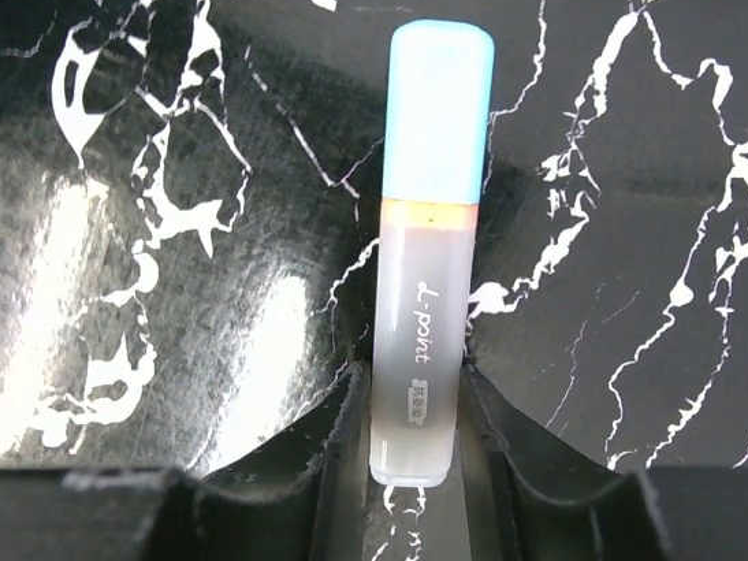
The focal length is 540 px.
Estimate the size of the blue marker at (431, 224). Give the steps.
Real size ~ 10.9 cm
Endpoints: (417, 485), (443, 22)
Size in pixels = sqrt((443 - 417)**2 + (485 - 22)**2) = 464 px
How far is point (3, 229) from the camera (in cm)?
13.6
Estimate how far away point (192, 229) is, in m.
0.139
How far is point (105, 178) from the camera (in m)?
0.135
